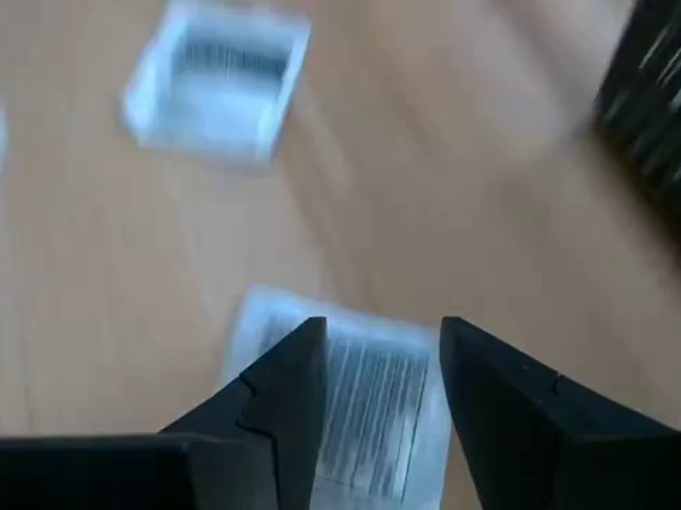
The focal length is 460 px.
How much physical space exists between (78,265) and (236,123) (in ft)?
0.204

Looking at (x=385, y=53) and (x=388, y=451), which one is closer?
(x=388, y=451)

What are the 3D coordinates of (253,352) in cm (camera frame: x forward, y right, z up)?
(11.9, -2.2, -2.5)

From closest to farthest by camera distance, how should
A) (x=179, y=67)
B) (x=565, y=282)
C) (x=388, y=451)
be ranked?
1. (x=388, y=451)
2. (x=565, y=282)
3. (x=179, y=67)

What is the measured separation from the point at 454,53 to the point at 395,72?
2.5 centimetres

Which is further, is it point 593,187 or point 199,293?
point 593,187

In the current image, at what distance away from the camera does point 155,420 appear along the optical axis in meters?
0.115

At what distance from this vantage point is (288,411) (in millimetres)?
66

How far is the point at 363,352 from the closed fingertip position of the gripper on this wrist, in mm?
14

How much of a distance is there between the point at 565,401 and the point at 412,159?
9.5cm

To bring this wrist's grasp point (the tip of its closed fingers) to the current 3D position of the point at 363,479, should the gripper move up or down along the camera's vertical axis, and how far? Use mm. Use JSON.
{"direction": "down", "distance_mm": 35}

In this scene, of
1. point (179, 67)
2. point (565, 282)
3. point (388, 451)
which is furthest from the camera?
point (179, 67)

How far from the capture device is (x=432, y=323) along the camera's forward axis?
0.125 meters

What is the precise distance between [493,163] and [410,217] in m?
0.034

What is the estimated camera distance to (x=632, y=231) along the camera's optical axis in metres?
0.139

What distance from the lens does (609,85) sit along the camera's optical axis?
142 millimetres

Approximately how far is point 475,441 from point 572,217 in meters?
0.087

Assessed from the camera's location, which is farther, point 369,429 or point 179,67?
point 179,67

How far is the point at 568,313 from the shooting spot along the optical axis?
129 mm

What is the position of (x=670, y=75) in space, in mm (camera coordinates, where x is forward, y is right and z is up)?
(118, 86, 47)

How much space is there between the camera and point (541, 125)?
15.4 centimetres

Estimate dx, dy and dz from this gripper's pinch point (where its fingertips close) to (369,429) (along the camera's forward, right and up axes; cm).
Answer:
(0.4, -0.5, -2.4)

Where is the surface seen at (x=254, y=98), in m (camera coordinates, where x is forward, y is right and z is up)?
(0.151, -0.028, 0.051)

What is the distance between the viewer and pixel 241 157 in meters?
0.142

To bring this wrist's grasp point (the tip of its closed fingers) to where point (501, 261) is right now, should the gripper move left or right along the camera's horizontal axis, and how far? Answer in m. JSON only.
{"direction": "right", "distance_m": 0.035}

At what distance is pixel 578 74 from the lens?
0.164 meters
